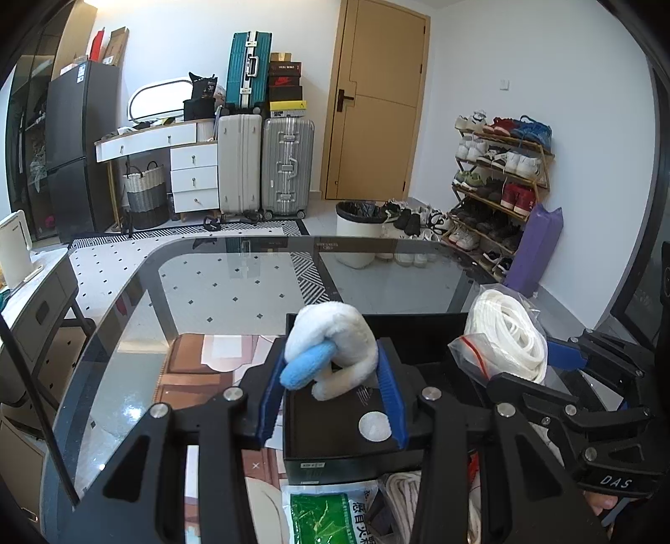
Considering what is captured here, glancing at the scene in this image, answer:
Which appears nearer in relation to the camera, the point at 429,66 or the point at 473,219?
the point at 473,219

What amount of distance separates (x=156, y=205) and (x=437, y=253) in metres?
1.871

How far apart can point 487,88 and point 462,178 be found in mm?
835

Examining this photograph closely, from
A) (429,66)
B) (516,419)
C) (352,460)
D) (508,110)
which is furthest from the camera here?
(429,66)

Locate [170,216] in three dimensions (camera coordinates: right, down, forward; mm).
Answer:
(-1264, -475, 1666)

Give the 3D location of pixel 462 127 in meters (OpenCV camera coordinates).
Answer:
(0.868, -1.024, 1.364)

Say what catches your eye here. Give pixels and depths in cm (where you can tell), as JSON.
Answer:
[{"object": "open black box", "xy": [355, 418]}, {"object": "white-and-blue plush", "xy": [330, 347], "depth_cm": 9.8}, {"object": "glass tabletop", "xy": [234, 293]}]

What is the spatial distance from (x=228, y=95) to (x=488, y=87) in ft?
6.159

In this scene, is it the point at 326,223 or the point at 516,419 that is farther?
the point at 326,223

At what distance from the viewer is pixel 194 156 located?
55.43 inches

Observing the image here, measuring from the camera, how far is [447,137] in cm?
185.7

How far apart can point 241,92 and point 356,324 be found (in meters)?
1.816

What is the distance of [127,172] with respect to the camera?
130.5 centimetres

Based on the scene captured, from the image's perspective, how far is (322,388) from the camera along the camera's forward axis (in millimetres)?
110

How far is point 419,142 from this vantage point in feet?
7.285

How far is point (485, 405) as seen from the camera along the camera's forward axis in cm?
17.7

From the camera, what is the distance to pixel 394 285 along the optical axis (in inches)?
16.24

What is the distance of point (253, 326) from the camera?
11.30 inches
